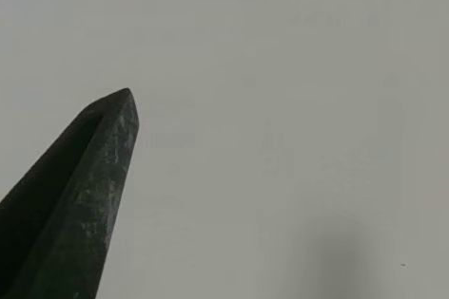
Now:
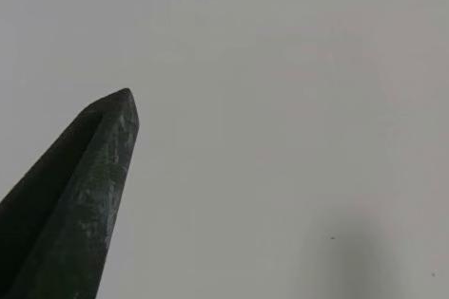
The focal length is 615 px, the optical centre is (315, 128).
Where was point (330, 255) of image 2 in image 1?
[400, 280]
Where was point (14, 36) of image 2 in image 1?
[122, 46]
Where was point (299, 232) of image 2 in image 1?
[372, 254]
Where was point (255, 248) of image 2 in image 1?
[331, 265]
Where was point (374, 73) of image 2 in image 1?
out of view
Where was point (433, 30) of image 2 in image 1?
out of view
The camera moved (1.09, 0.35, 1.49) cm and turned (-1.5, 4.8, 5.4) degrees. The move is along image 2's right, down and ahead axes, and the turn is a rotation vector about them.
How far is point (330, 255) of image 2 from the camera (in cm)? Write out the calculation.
Match in image 1: (400, 280)
Lens distortion: small
Without the rotation = (400, 280) rotated by (1.5, -4.8, -5.4) degrees = (361, 256)
Disparity in x = 361 - 330 = 31 px
Pixels from centre = 361 - 315 = 46 px
Depth = (focal length * move right - pixels from centre * move ahead) / disparity = (615 * 1.09 - 46 * 1.49) / 31 = (670.35 - 68.54) / 31 = 601.81 / 31 = 19.4 cm
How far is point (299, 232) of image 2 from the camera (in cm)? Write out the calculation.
Match in image 1: (372, 254)
Lens distortion: small
Without the rotation = (372, 254) rotated by (1.5, -4.8, -5.4) degrees = (331, 233)
Disparity in x = 331 - 299 = 32 px
Pixels from centre = 331 - 315 = 16 px
Depth = (focal length * move right - pixels from centre * move ahead) / disparity = (615 * 1.09 - 16 * 1.49) / 32 = (670.35 - 23.84) / 32 = 646.51 / 32 = 20.2 cm
